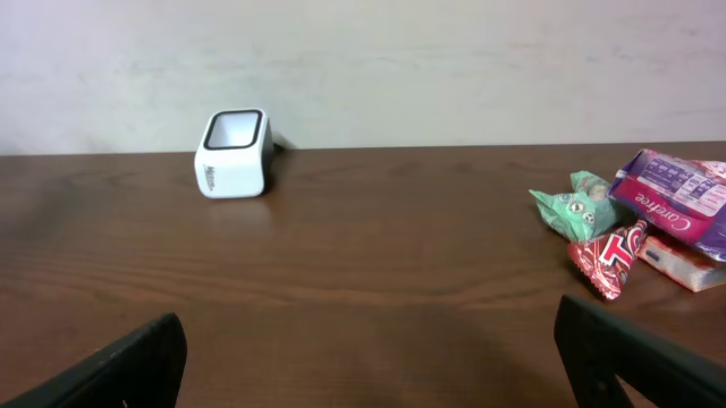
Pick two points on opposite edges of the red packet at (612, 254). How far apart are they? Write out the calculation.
Physical size: about 4.4 cm
Opposite edges: (606, 234), (623, 286)
Size in pixels = sqrt((623 - 606)^2 + (286 - 234)^2) = 55 px
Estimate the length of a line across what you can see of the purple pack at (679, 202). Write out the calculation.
Physical size: about 6.3 cm
Opposite edges: (663, 231), (702, 161)
Size in pixels = sqrt((702 - 663)^2 + (231 - 161)^2) = 80 px
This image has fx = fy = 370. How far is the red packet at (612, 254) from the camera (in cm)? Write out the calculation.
Distance from the camera = focal length * physical size / size in pixels = 370 * 4.4 / 55 = 29.6 cm
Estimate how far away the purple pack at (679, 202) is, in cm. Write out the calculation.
Distance from the camera = focal length * physical size / size in pixels = 370 * 6.3 / 80 = 29.1 cm
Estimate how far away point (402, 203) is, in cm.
46.6
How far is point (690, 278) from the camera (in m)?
0.311
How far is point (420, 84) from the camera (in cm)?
55.8
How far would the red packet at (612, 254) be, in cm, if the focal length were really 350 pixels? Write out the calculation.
Distance from the camera = focal length * physical size / size in pixels = 350 * 4.4 / 55 = 28.0 cm
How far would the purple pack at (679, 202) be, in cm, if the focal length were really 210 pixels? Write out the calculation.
Distance from the camera = focal length * physical size / size in pixels = 210 * 6.3 / 80 = 16.5 cm
